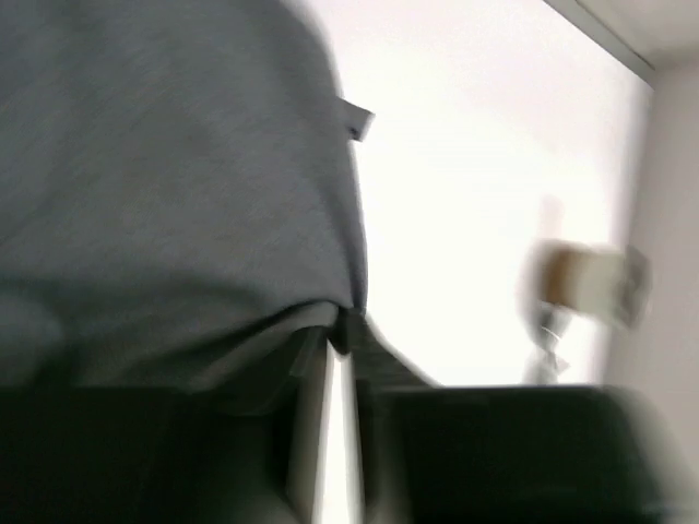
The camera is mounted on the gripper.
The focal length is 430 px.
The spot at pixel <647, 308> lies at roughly 24.9 inches from the camera.
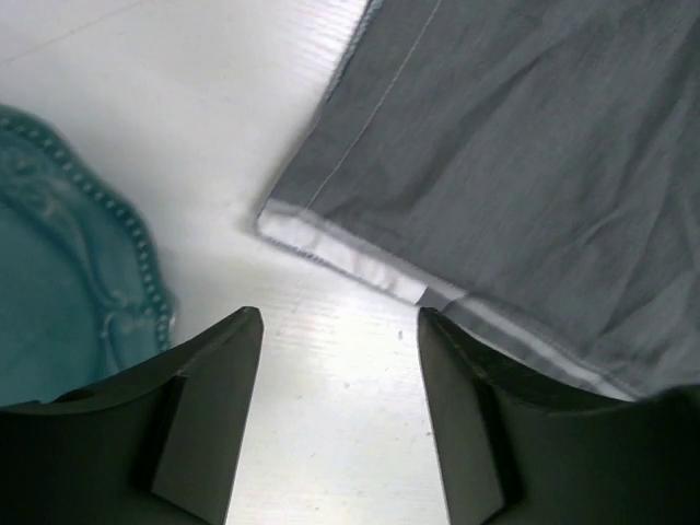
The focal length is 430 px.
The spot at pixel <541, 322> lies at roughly 9.5 inches from the camera.
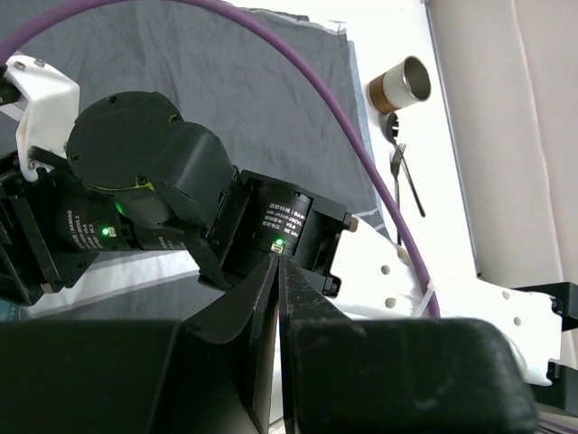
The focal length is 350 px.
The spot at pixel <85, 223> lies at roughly 9.1 inches from the camera.
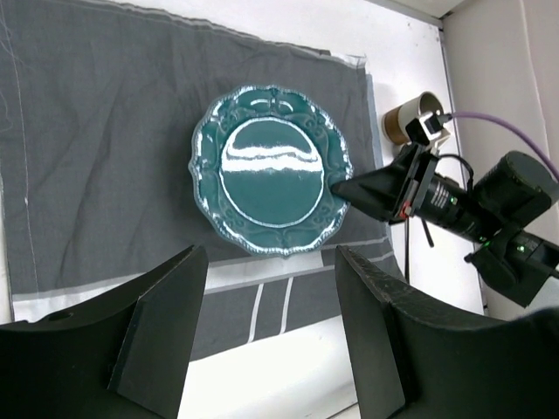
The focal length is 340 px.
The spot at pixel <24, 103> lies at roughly 13.1 inches from the camera.
